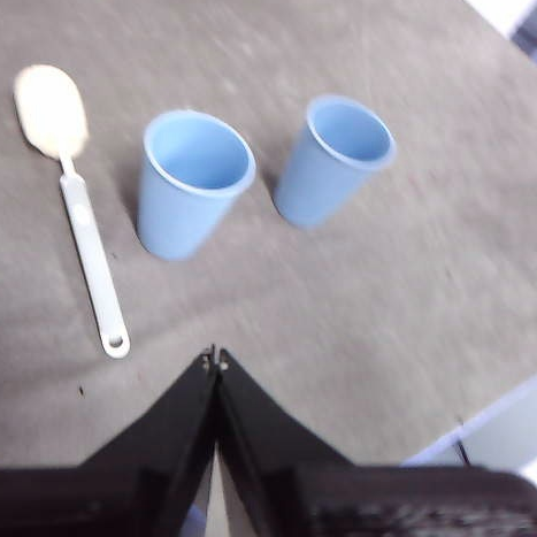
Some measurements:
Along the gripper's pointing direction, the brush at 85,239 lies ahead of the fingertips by 0.291 metres.
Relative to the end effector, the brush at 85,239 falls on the left.
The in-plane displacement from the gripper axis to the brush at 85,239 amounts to 0.105 metres left and 0.061 metres down.
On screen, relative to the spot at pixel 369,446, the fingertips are higher.
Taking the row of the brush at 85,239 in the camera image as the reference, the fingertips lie below it.
